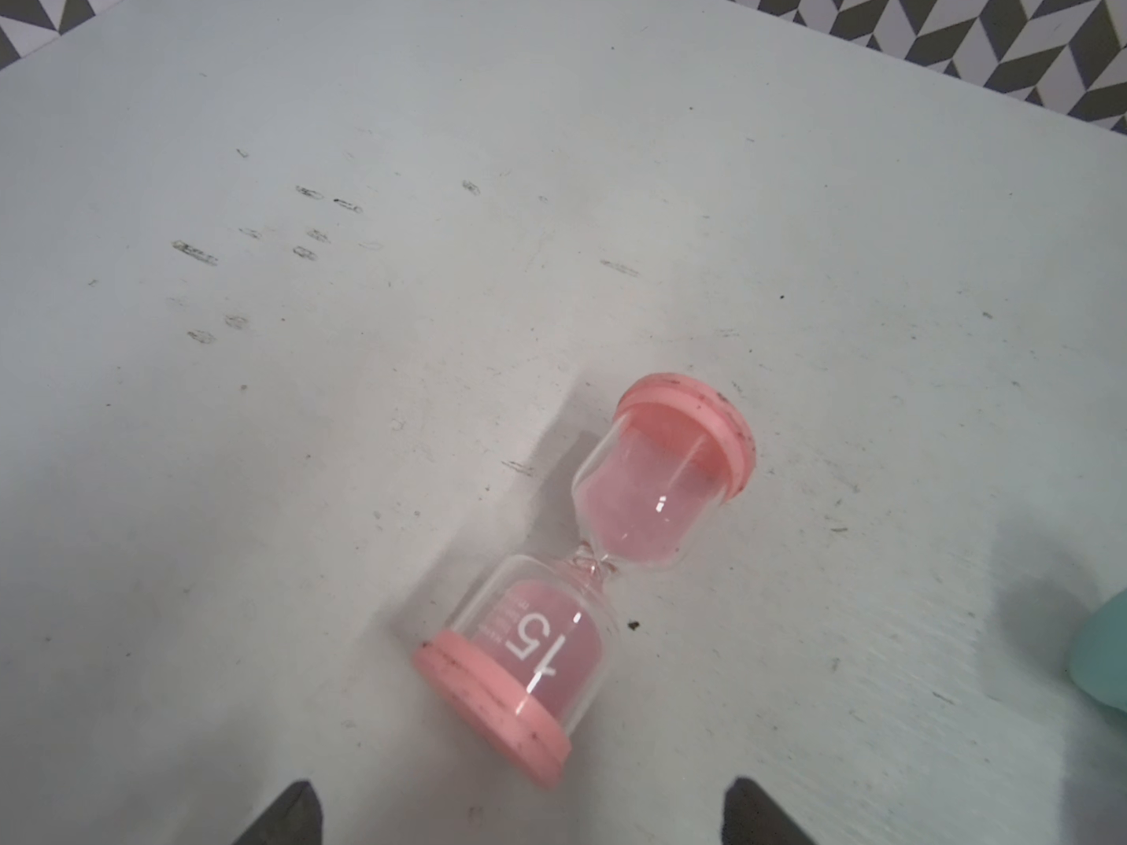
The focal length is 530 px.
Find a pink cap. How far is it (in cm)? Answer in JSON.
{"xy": [488, 698], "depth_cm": 11.8}
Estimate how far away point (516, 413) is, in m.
0.185
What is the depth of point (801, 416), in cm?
19.0
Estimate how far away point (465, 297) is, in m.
0.209
